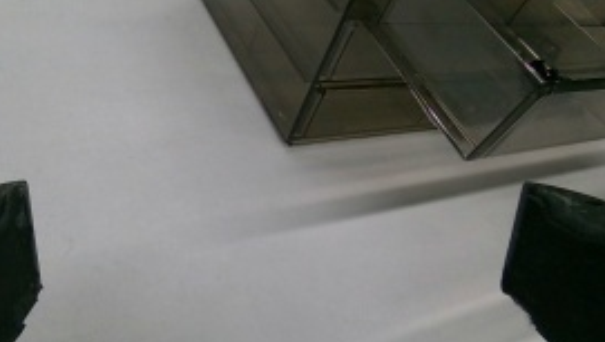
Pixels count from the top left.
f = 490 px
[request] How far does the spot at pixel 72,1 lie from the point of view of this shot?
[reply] Approximately 250 mm.
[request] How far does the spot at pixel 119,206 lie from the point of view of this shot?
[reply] Approximately 177 mm.
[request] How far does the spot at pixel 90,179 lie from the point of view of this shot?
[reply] Approximately 179 mm.
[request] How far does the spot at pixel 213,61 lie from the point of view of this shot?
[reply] Approximately 256 mm.
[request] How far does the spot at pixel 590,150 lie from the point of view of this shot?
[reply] Approximately 327 mm.
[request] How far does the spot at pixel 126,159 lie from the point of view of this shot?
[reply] Approximately 192 mm.
